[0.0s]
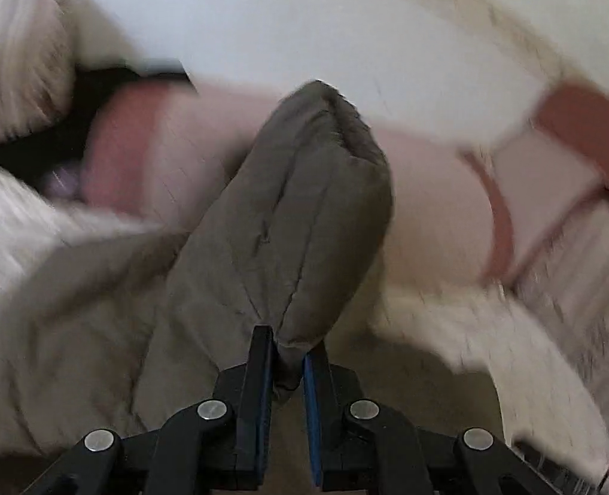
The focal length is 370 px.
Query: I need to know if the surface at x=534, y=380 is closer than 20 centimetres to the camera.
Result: No
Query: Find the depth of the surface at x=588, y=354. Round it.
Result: 54 centimetres
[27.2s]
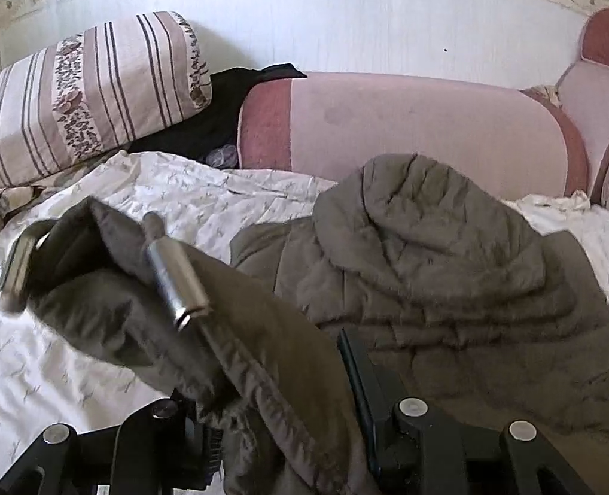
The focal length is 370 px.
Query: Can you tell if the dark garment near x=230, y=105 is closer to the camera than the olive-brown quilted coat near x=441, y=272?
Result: No
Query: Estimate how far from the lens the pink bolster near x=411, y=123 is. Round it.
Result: 67 centimetres
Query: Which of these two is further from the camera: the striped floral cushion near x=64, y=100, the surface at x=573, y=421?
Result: The striped floral cushion near x=64, y=100
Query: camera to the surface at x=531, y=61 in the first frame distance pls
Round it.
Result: 74 centimetres
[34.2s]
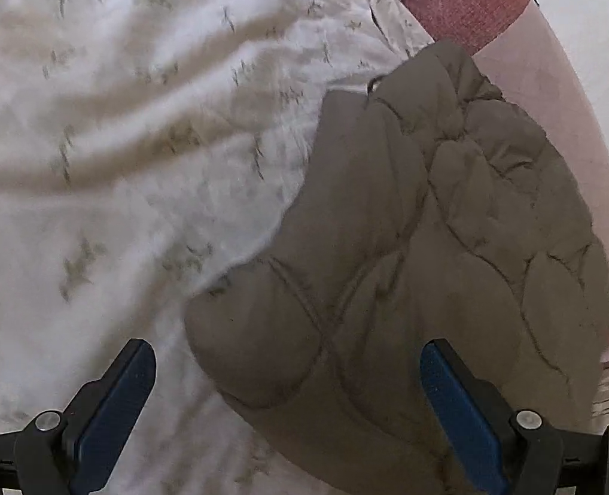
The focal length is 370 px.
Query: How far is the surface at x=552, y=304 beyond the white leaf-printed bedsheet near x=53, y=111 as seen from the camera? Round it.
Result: 9 centimetres
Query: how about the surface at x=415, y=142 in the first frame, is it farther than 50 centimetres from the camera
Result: Yes
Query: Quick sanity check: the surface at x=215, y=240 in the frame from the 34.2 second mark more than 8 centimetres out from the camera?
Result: Yes
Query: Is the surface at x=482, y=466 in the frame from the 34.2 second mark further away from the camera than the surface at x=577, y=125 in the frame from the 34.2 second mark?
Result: No
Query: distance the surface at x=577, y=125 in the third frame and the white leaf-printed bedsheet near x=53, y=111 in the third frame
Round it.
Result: 57 centimetres
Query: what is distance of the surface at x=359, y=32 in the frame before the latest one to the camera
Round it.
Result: 81 centimetres
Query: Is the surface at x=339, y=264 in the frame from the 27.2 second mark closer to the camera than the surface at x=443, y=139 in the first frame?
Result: Yes
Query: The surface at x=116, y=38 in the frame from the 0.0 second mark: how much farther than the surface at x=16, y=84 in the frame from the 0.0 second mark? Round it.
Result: 23 centimetres
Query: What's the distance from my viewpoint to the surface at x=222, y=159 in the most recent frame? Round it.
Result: 18 centimetres
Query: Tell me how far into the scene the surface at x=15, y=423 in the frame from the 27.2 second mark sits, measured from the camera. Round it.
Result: 25 centimetres
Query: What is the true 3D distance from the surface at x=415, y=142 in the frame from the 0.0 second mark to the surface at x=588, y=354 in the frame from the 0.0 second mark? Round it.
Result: 58 centimetres
